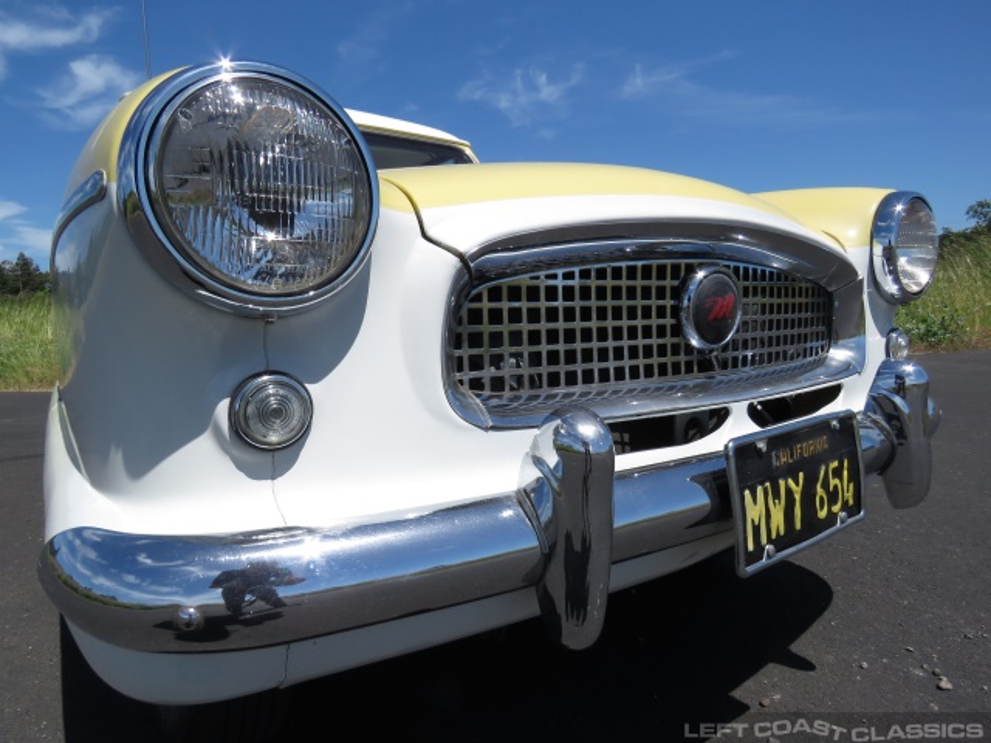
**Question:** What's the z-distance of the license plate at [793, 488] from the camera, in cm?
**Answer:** approx. 144.0 cm

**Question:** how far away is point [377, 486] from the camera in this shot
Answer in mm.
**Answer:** approx. 1217 mm

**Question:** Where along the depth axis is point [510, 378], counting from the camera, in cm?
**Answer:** approx. 142.4 cm

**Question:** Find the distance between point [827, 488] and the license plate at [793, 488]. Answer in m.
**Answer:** approx. 0.093 m

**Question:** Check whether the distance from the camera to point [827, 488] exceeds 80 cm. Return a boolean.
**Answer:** true

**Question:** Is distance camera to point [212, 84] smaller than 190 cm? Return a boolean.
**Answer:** true

